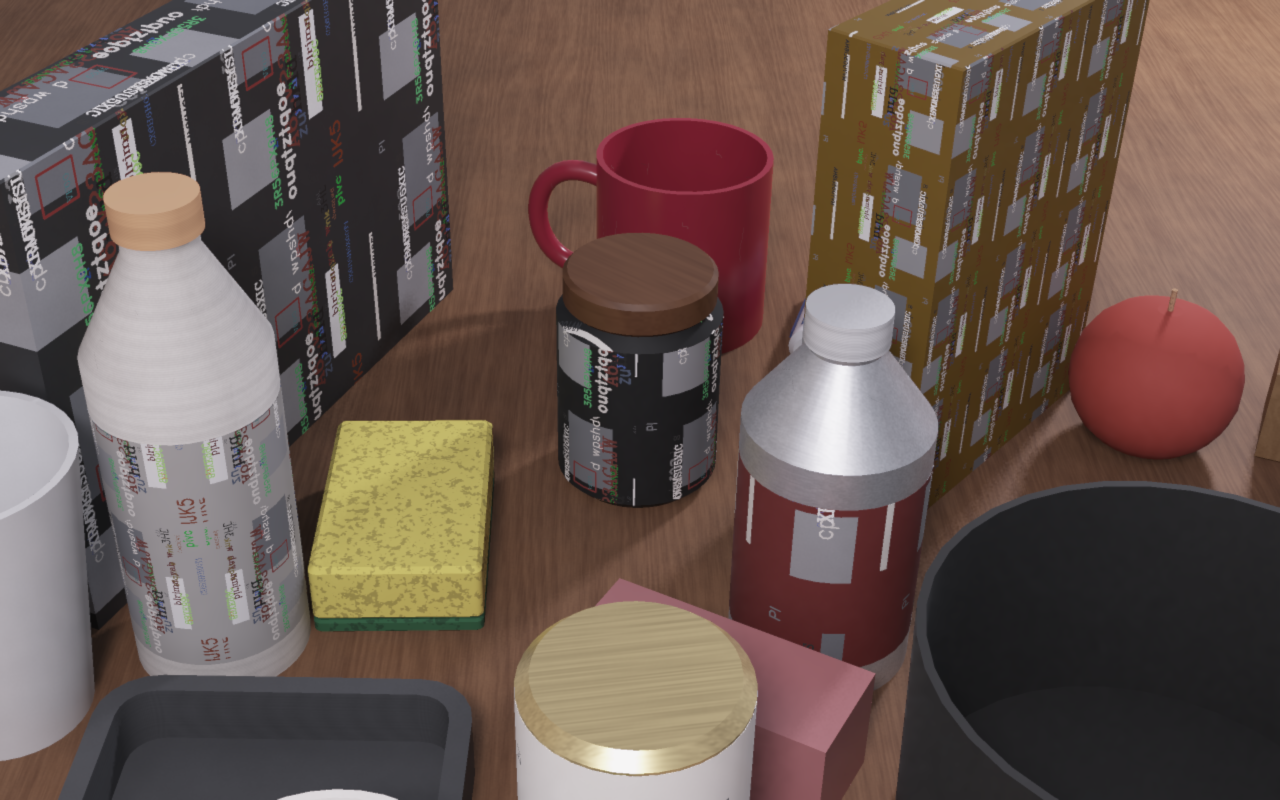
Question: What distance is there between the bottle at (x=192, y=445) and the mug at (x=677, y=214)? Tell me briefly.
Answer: About 289 millimetres apart.

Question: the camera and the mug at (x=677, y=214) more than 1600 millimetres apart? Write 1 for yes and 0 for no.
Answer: 0

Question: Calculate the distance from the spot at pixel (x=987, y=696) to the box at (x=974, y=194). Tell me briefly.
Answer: 187 millimetres

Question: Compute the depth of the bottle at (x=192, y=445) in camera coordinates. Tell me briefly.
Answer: Somewhere near 543 millimetres.

